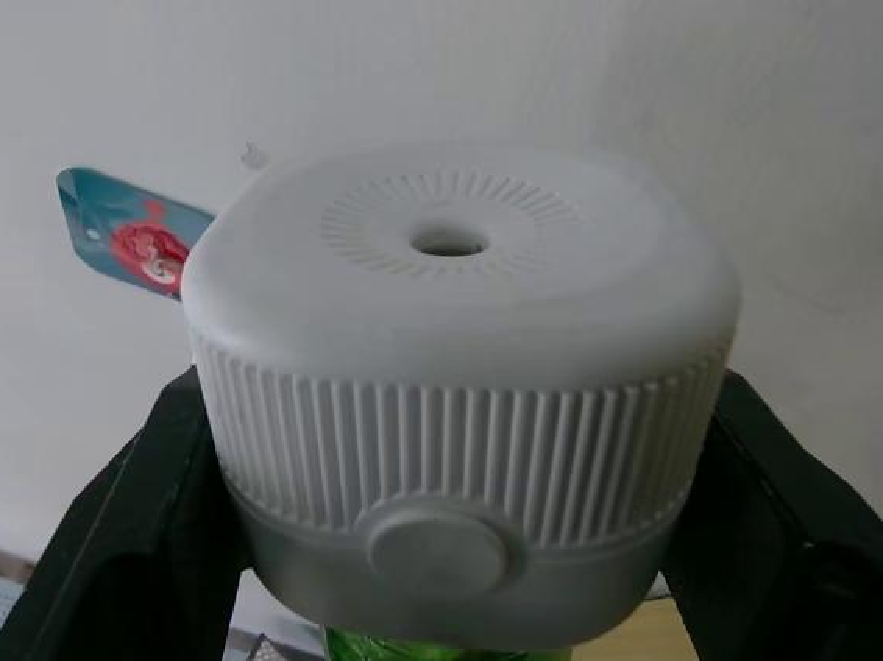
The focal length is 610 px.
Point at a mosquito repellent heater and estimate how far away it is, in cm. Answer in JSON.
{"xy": [456, 378], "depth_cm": 5.4}
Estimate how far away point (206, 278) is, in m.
0.06
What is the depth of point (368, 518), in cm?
6.0
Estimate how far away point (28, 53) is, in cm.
20.4
